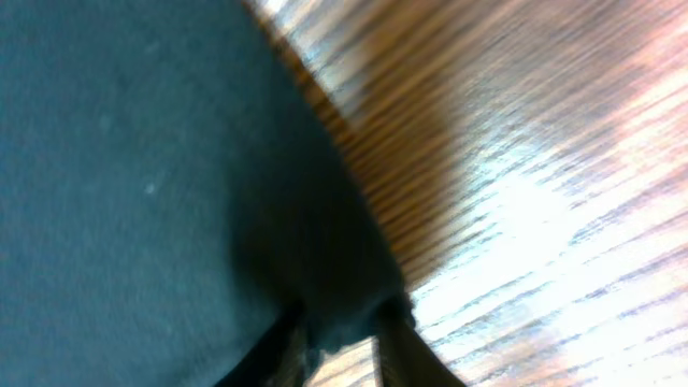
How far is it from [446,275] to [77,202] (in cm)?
9.5

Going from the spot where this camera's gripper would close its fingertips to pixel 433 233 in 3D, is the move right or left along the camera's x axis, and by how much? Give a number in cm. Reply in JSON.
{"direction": "right", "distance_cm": 2.3}

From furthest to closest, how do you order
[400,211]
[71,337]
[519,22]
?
[71,337]
[400,211]
[519,22]

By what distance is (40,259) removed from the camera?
9.5cm

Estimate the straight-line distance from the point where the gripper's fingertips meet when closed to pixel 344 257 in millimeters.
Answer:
21

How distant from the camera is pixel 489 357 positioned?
10.3cm

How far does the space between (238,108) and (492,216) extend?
6.2 cm

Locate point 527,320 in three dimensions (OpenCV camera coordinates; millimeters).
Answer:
(51, 36, 96)

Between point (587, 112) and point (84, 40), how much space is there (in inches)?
3.99

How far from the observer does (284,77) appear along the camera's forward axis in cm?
7.0

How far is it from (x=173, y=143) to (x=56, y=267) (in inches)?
2.23

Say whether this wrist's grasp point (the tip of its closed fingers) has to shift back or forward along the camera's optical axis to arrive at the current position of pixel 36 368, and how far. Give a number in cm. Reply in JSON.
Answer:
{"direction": "forward", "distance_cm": 2.3}

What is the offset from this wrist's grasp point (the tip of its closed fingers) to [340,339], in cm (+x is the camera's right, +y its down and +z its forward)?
(0.0, 0.6, 0.2)

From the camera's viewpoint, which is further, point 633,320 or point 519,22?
point 633,320

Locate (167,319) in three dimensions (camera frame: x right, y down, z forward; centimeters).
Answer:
(-5.1, 3.7, 10.1)

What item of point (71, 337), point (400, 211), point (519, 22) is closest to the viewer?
point (519, 22)

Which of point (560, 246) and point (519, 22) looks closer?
point (519, 22)

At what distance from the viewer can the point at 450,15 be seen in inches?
2.52

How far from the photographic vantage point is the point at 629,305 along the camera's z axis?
9.0 cm

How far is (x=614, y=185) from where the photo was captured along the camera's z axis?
7.6 cm

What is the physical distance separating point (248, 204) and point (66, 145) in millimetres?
44

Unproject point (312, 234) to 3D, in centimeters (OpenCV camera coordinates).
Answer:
(-0.7, 1.0, 8.4)

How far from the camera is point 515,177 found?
0.077 meters

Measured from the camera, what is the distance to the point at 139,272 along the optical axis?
0.094 meters

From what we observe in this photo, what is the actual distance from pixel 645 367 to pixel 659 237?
46 mm

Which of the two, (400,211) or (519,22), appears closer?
(519,22)

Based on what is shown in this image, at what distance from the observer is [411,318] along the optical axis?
98 mm
